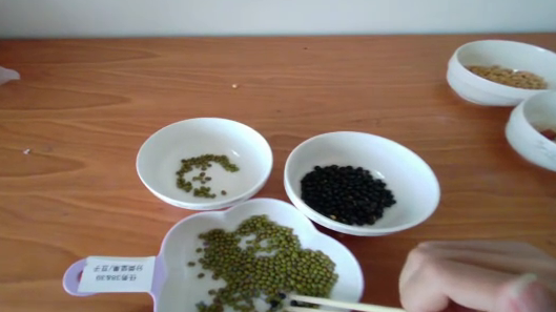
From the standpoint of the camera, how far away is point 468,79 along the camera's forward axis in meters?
0.392

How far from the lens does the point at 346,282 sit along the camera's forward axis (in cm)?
26.2

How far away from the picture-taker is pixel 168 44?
18.53 inches

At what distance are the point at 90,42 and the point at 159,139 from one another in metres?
0.335

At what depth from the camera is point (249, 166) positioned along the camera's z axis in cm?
31.0

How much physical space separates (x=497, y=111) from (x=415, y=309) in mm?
362

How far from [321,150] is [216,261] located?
0.159 m

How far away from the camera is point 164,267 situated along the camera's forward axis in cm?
23.1

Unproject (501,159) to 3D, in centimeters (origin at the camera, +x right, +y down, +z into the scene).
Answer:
(22.5, 0.3, 38.4)

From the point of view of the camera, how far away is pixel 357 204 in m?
0.309

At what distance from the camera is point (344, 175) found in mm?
329

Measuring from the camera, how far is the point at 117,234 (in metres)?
0.281

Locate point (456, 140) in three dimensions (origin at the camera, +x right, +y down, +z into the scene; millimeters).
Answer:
(190, -25, 397)

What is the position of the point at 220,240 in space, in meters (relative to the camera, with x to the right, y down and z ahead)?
(-0.051, 0.095, 0.280)

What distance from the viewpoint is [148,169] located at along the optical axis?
0.913 feet
